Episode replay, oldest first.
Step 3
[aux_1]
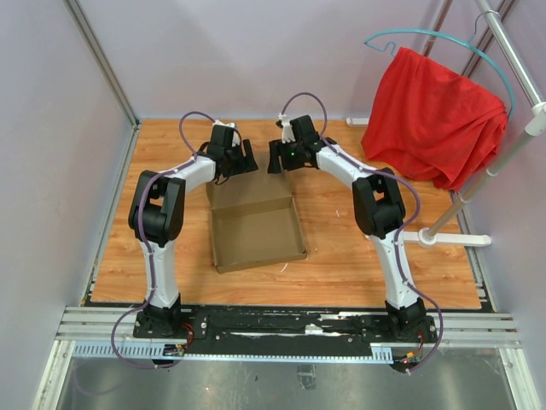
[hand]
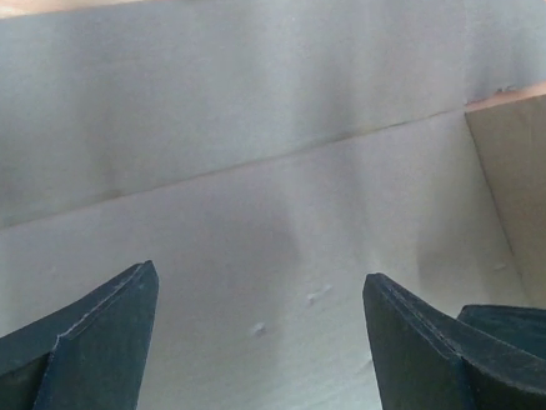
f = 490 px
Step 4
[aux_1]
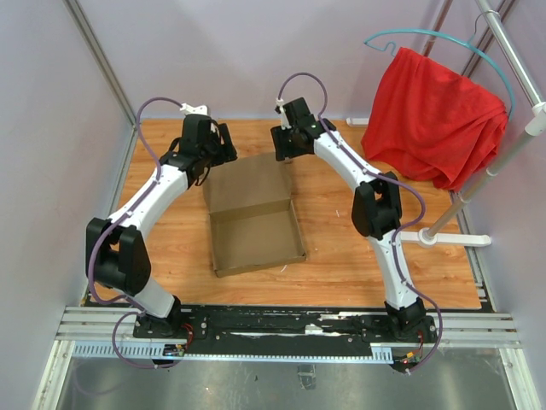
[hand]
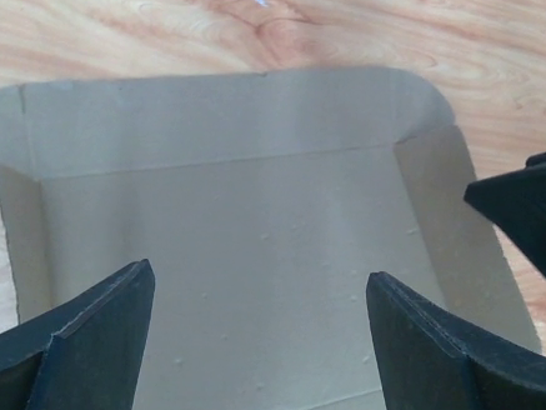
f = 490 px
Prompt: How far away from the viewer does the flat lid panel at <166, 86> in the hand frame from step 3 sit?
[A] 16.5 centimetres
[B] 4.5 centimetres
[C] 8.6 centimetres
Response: A

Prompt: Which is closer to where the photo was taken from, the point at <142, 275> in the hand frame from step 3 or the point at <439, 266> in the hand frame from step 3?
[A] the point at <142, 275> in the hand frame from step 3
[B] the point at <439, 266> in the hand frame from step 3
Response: A

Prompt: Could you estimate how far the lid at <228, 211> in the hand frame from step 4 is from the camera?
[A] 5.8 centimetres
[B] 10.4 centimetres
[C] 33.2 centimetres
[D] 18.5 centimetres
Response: C

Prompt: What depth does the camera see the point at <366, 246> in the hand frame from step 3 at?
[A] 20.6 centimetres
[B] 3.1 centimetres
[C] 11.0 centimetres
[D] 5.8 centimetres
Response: A

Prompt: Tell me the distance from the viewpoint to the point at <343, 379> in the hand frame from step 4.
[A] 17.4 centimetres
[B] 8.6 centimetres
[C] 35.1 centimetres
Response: C

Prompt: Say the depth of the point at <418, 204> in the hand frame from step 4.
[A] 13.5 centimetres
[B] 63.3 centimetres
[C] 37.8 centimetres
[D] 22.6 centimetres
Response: C

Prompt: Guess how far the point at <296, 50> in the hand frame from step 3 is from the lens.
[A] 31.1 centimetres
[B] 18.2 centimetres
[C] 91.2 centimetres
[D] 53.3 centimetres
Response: B

